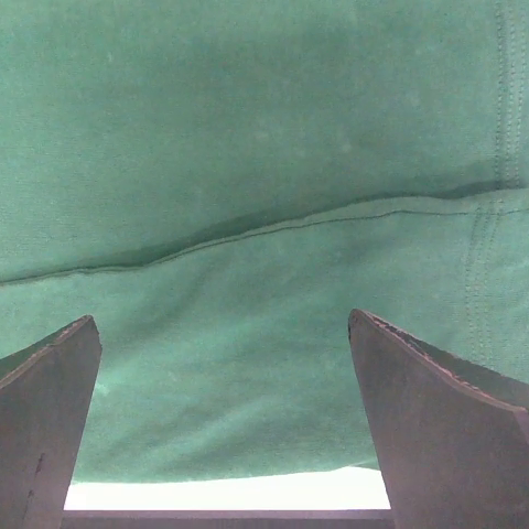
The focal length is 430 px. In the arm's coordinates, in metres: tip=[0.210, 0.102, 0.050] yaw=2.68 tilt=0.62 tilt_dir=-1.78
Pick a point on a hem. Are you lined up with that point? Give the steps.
Hem: at (504, 203)
Going straight down, the gripper lands at: (239, 290)
Error right in the image ~ 0.091 m
Error up in the image ~ 0.040 m
Image right, in the arm's axes = (cos(yaw), sin(yaw)) = (cos(2.68), sin(2.68)) = (-0.895, 0.445)
Image up, in the arm's axes = (-sin(yaw), cos(yaw)) = (-0.445, -0.895)
Move = error right * image right + error up * image up = 0.091 * (-0.895, 0.445) + 0.040 * (-0.445, -0.895) = (-0.099, 0.005) m
Target = tip + move = (0.210, 0.102) + (-0.099, 0.005) = (0.111, 0.107) m
Distance to move = sqrt((-0.099)**2 + 0.005**2) = 0.099 m
Lined up (within 0.02 m)? 0.099 >= 0.02, so no
